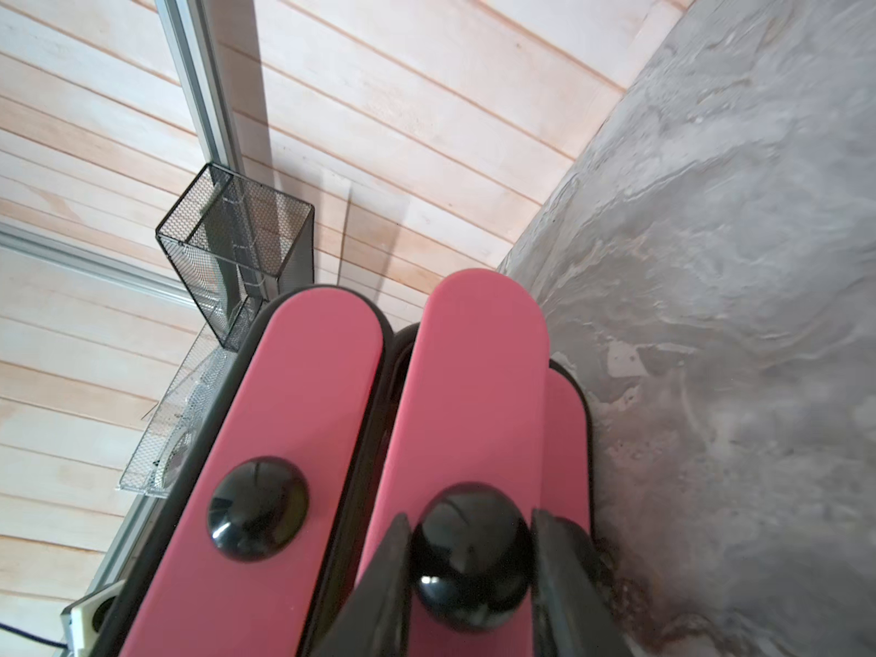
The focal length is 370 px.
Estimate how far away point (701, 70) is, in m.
0.213
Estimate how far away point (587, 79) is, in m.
0.342
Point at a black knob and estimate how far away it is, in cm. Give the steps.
Location: (260, 502)
Endpoints: (223, 479), (291, 538)
Size in the image = √((291 − 223)² + (538 − 479)²) = 90 px
Real size ≈ 2.9 cm
Distance from the camera = focal length × real size ÷ size in the image = 370 × 2.9 ÷ 90 = 11.9 cm
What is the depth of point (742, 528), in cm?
12.4
